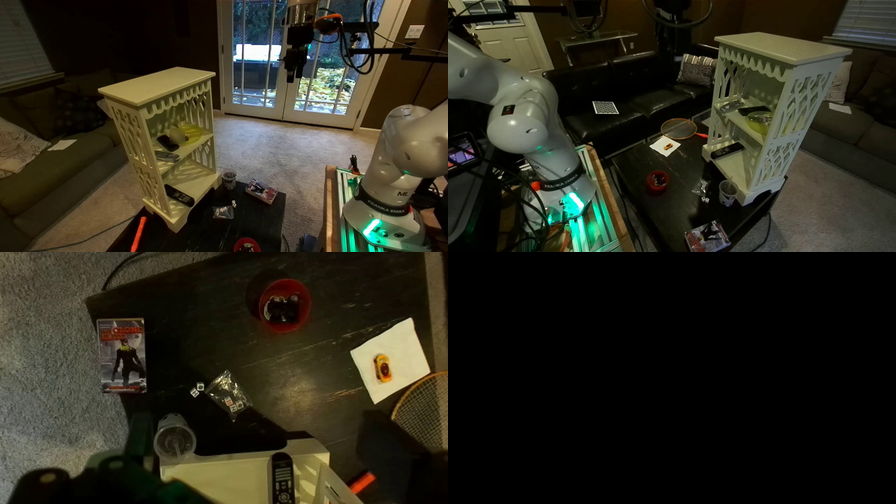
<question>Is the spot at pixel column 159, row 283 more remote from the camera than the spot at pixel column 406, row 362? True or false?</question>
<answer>False.</answer>
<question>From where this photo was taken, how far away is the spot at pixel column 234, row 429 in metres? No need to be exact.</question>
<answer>Looks like 1.00 m.</answer>
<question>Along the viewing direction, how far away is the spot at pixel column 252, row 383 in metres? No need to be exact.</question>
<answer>Somewhere near 0.98 m.</answer>
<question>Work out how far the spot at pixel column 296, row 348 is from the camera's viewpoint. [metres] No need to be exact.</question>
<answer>Around 0.97 m.</answer>
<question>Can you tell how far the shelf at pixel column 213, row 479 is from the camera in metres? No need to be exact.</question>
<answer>Somewhere near 0.93 m.</answer>
